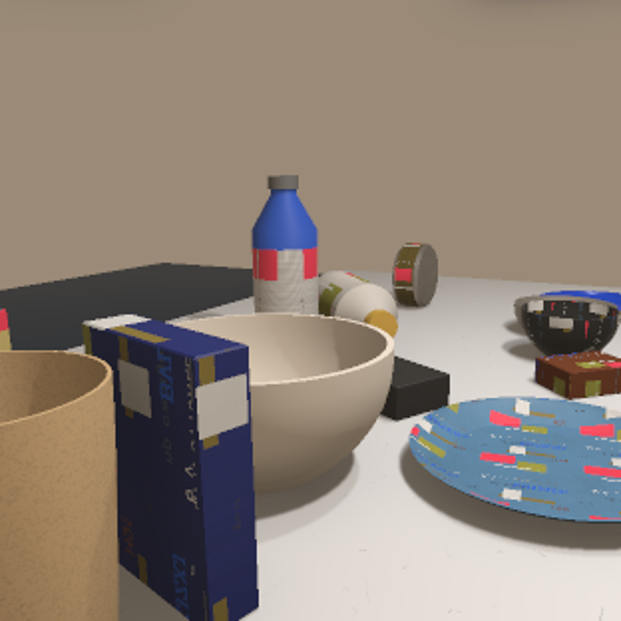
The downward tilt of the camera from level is 12 deg.
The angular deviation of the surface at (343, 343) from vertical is 6 deg.
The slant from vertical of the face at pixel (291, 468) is 37 deg.
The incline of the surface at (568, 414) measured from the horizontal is 29 deg.
